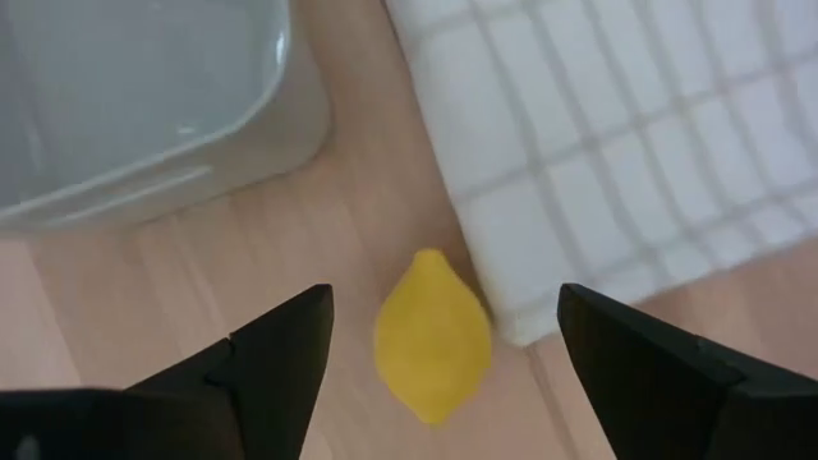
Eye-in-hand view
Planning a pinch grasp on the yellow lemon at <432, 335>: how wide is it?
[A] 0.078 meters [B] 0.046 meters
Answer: [B] 0.046 meters
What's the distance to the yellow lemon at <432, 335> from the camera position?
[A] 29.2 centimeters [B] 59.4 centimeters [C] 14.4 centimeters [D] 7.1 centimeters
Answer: [C] 14.4 centimeters
